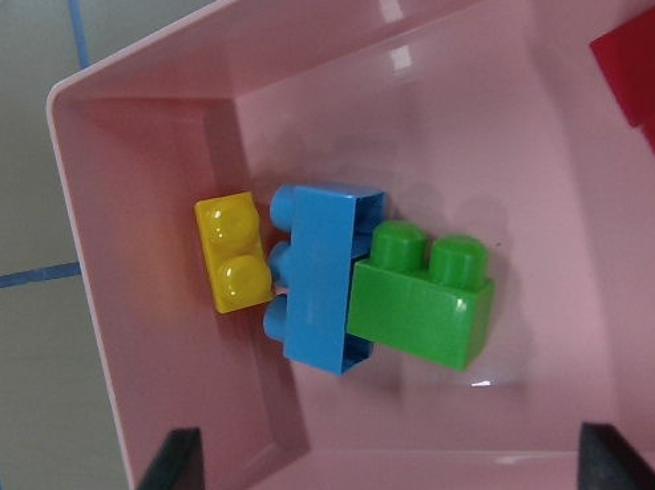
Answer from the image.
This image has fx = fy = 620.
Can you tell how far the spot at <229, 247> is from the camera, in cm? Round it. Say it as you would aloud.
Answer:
Thirty-four centimetres.
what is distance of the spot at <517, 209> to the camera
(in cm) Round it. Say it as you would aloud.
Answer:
Twenty-nine centimetres.
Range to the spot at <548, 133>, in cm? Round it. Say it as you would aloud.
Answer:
Twenty-eight centimetres.
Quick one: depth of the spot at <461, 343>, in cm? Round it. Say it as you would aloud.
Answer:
Twenty-nine centimetres.
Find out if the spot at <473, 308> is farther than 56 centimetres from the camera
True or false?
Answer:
False.
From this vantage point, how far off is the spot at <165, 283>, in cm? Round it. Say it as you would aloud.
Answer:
Thirty-five centimetres.
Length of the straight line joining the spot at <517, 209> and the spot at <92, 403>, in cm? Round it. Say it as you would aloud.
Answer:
Thirty-eight centimetres.
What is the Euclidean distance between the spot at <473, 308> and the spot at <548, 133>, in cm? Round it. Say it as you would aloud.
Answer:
Nine centimetres.
